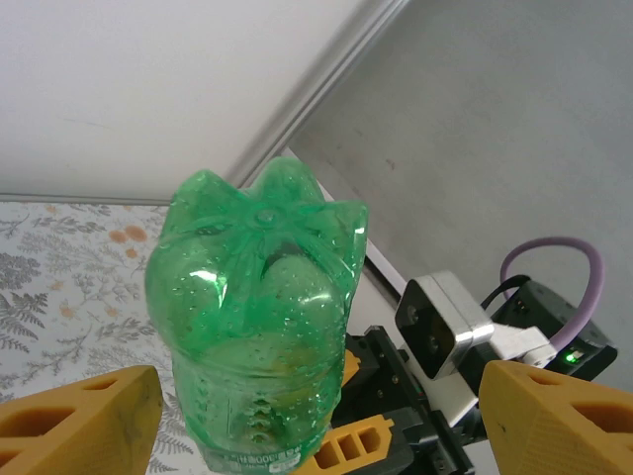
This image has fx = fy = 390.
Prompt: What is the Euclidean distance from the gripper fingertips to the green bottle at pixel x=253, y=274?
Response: It's 32 millimeters.

